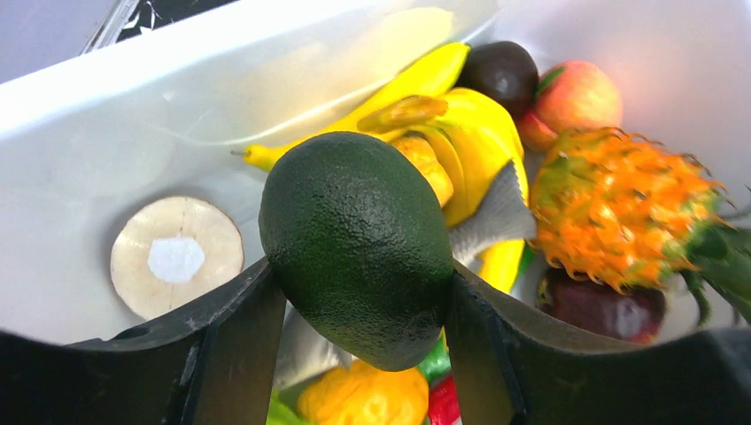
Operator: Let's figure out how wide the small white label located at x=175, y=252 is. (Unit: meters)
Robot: 0.032 meters
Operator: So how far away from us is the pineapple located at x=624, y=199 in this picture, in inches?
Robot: 8.5 inches
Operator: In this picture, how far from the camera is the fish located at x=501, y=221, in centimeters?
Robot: 24.2 centimeters
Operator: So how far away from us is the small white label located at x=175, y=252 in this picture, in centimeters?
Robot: 23.2 centimeters
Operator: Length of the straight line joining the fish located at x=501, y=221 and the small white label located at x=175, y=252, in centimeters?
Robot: 20.3 centimeters
